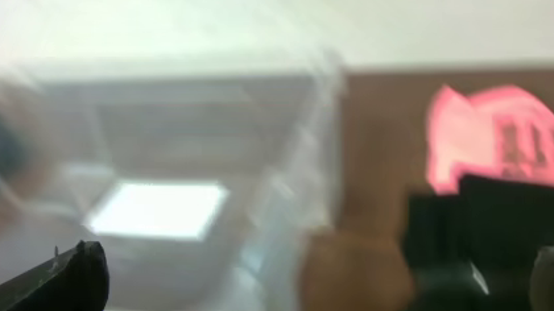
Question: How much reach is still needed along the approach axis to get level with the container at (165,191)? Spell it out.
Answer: three hundred eleven millimetres

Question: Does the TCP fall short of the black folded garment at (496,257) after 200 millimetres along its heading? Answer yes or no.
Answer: no

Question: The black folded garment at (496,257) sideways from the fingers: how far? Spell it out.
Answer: right by one hundred eleven millimetres

